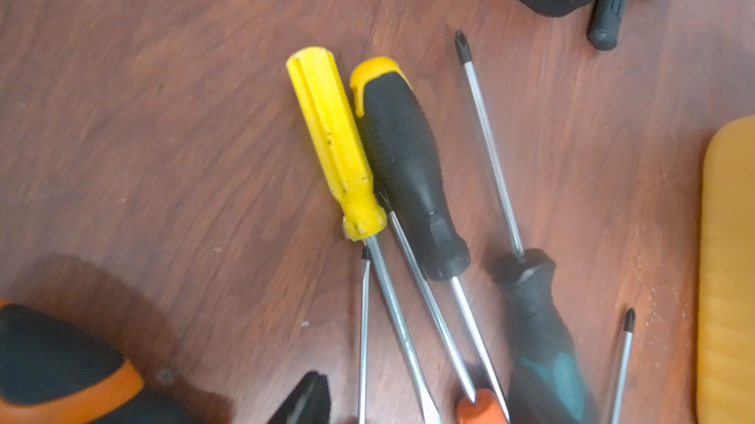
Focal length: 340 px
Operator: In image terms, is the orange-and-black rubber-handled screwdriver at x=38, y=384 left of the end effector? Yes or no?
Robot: yes
